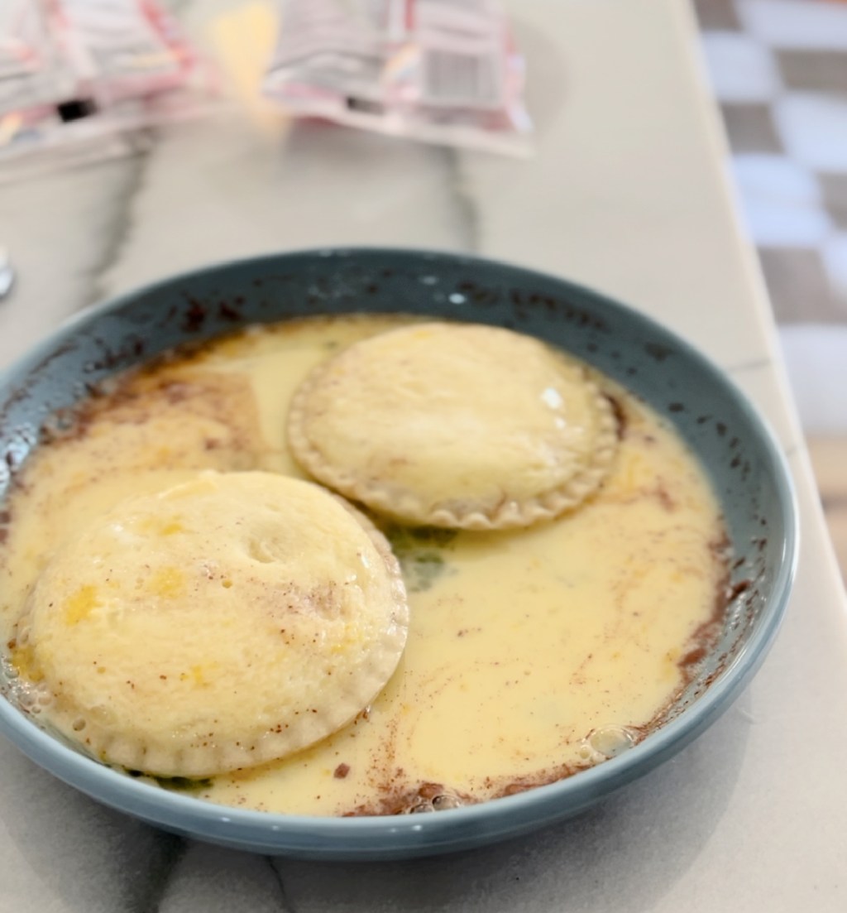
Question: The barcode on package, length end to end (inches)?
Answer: 1.3 inches

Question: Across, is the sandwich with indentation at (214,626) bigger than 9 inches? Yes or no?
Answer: No

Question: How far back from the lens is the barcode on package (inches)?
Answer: 24.5 inches

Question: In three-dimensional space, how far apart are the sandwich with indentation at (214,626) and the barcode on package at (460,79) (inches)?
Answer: 12.3 inches

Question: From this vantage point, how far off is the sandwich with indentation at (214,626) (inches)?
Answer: 15.2 inches

